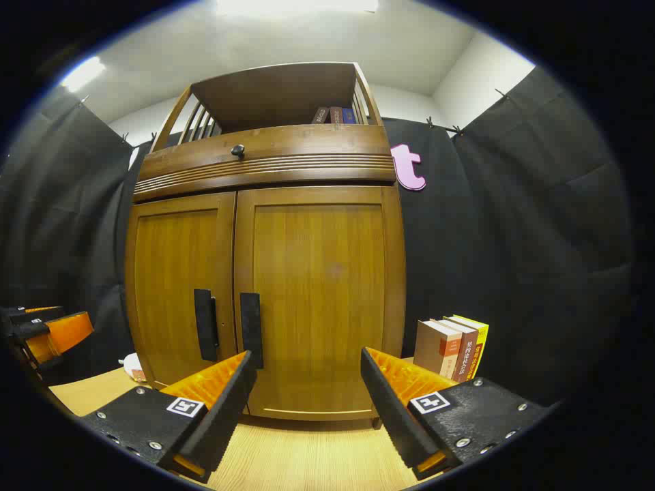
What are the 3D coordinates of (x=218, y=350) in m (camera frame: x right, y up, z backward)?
(-0.172, -0.193, -0.284)

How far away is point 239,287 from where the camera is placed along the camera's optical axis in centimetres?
30.0

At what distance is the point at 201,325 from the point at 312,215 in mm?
251

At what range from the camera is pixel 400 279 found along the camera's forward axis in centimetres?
29.8

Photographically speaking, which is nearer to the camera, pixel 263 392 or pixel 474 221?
pixel 263 392

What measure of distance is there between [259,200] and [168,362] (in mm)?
407

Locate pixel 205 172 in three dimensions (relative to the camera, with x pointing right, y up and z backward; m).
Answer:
(-0.211, 0.148, -0.322)

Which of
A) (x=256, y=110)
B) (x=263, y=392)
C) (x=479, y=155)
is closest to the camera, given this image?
(x=263, y=392)

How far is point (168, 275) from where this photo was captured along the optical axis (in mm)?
310

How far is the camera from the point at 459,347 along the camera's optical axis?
288mm

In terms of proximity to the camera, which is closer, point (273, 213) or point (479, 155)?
point (273, 213)

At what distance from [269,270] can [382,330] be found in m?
0.195

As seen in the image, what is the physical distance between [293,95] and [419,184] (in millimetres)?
609

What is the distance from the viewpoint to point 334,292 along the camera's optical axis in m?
0.302

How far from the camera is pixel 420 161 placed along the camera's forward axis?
0.837 meters

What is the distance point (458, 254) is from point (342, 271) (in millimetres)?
667

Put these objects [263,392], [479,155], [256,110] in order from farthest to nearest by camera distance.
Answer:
[479,155] > [256,110] > [263,392]

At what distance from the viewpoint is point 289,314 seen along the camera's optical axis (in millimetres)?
299

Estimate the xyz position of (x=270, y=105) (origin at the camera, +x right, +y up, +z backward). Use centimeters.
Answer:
(-18.2, 55.9, -59.9)

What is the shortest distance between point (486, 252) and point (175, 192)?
3.314 feet

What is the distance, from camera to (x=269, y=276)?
305mm

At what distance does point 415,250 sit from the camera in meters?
0.773
